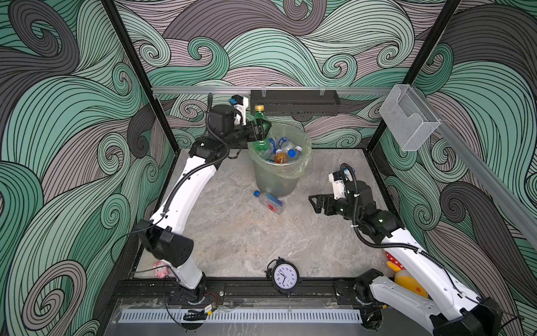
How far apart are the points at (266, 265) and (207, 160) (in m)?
0.542
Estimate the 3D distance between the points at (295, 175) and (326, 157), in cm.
45.2
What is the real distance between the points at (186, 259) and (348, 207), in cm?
47.5
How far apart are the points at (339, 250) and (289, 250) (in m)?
0.212
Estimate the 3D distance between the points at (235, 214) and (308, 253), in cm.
36.6
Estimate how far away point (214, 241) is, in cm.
88.1
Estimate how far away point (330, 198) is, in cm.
66.8
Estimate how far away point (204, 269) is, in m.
0.807
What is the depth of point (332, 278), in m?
0.810
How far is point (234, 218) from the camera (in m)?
0.949
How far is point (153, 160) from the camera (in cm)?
103.3
